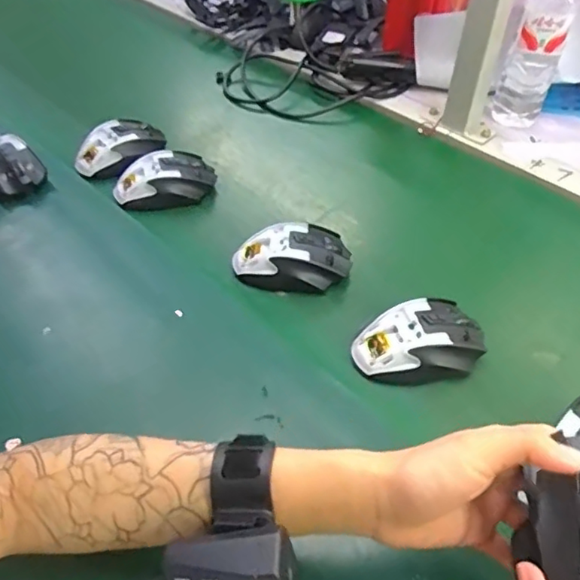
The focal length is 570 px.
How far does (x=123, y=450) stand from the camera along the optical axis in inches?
13.85

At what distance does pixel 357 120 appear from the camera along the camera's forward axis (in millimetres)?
780

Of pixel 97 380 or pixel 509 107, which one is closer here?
pixel 97 380

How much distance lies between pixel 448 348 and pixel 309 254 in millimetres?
160

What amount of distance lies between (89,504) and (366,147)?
22.63 inches

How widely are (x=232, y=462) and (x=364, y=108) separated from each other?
0.591 metres

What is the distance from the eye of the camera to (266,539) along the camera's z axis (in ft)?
0.990

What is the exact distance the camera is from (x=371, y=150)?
0.768 m

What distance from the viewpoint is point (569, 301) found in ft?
2.714

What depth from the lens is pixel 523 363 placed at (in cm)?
86.3

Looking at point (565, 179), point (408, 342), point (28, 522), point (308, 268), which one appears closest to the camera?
point (28, 522)

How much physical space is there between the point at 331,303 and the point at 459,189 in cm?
33.3

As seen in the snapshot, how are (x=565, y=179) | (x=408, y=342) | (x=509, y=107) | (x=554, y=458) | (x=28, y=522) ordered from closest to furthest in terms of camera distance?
(x=554, y=458)
(x=28, y=522)
(x=408, y=342)
(x=565, y=179)
(x=509, y=107)

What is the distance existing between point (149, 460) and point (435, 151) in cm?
58.4

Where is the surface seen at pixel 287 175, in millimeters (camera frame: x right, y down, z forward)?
(-3, -139, 692)

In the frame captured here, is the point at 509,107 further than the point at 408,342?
Yes

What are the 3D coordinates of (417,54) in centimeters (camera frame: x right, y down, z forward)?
(17.8, -33.0, 79.7)

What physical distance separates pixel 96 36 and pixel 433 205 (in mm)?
1163

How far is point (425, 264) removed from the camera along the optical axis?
85.8 cm

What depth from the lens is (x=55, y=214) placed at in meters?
0.642

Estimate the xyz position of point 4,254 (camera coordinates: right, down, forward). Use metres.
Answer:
(-0.298, -0.037, 0.590)

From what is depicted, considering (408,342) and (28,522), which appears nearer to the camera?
(28,522)

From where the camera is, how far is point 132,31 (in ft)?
4.492
